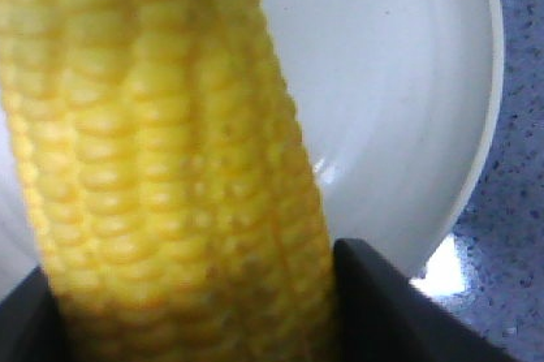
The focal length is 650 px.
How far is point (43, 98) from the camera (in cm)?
8.5
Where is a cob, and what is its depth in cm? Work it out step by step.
Position in the image: (171, 192)
Endpoints: (22, 185), (297, 123)
Size in the image = sqrt((297 - 22)^2 + (185 - 123)^2) = 282 px
True size: about 4.1 cm
Distance from the camera = focal length * true size / size in the image = 650 * 4.1 / 282 = 9.5 cm
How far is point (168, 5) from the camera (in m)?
0.08
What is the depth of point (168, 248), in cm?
8.8
